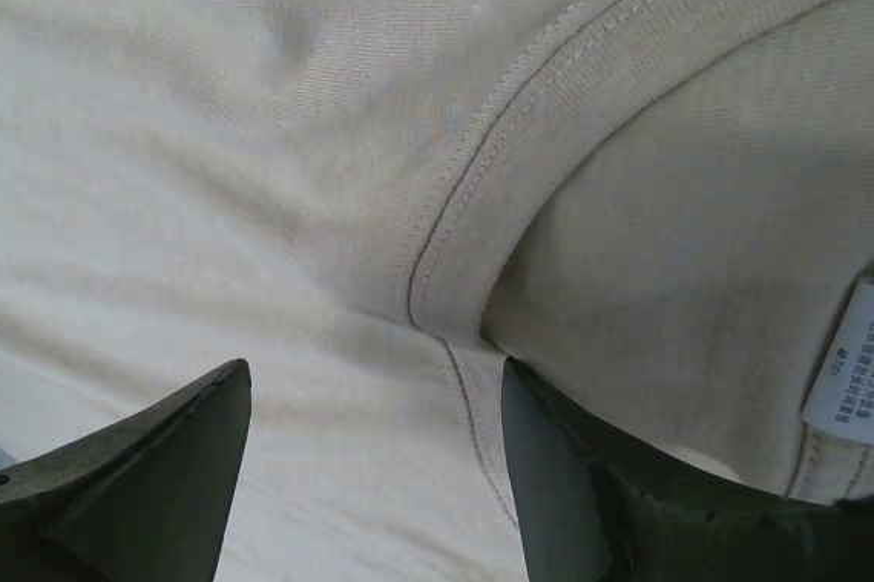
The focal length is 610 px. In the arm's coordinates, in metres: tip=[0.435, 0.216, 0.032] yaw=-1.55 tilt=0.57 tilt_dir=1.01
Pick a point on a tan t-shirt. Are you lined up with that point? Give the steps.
Tan t-shirt: at (184, 155)
Where the gripper would land: (405, 338)
Offset right in the picture ≈ -0.067 m
Offset up in the picture ≈ 0.040 m
Picture right, in the arm's axes = (cos(yaw), sin(yaw)) = (cos(-1.55), sin(-1.55)) = (0.021, -1.000)
Picture up, in the arm's axes = (-sin(yaw), cos(yaw)) = (1.000, 0.021)
Move = offset right × picture right + offset up × picture up = -0.067 × (0.021, -1.000) + 0.040 × (1.000, 0.021) = (0.039, 0.068) m
Target = tip + move = (0.435, 0.216) + (0.039, 0.068) = (0.474, 0.284) m
Length of the move = √(0.039² + 0.068²) = 0.078 m
Lined up (within 0.02 m)? 0.078 ≥ 0.02, so no
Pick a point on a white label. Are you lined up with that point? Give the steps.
White label: at (837, 409)
Where the gripper would land: (405, 338)
Offset right in the picture ≈ 0.093 m
Offset up in the picture ≈ 0.016 m, after correcting for the viewing angle (in raw pixels, the point is below the landing spot)
Picture right, in the arm's axes = (cos(yaw), sin(yaw)) = (cos(-1.55), sin(-1.55)) = (0.021, -1.000)
Picture up, in the arm's axes = (-sin(yaw), cos(yaw)) = (1.000, 0.021)
Move = offset right × picture right + offset up × picture up = 0.093 × (0.021, -1.000) + 0.016 × (1.000, 0.021) = (0.018, -0.093) m
Target = tip + move = (0.435, 0.216) + (0.018, -0.093) = (0.453, 0.123) m
Length of the move = √(0.018² + (-0.093)²) = 0.095 m
Lined up (within 0.02 m)? 0.095 ≥ 0.02, so no
